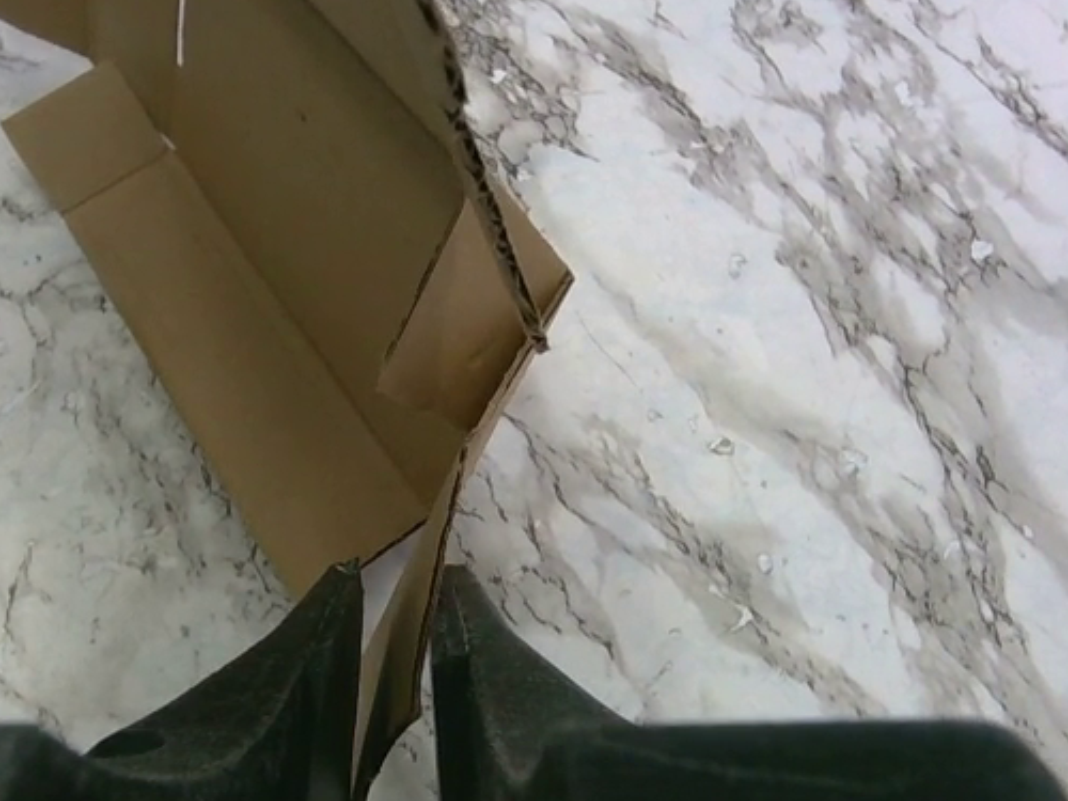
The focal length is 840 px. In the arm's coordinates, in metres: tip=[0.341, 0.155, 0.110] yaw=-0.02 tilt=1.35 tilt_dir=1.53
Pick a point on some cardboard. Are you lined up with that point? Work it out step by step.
Cardboard: pixel (261, 167)
Going straight down, the gripper lands at: (373, 696)
Error right in the picture ≈ -0.038 m
Error up in the picture ≈ 0.140 m
Picture right, in the arm's axes = (cos(yaw), sin(yaw)) = (cos(-0.02), sin(-0.02)) = (1.000, -0.020)
Picture up, in the arm's axes = (-sin(yaw), cos(yaw)) = (0.020, 1.000)
Move = error right * picture right + error up * picture up = -0.038 * (1.000, -0.020) + 0.140 * (0.020, 1.000) = (-0.035, 0.141) m
New position = tip + move = (0.341, 0.155) + (-0.035, 0.141) = (0.306, 0.296) m
Distance to move = sqrt((-0.035)^2 + 0.141^2) = 0.145 m
Lined up (within 0.02 m)? 0.145 >= 0.02, so no
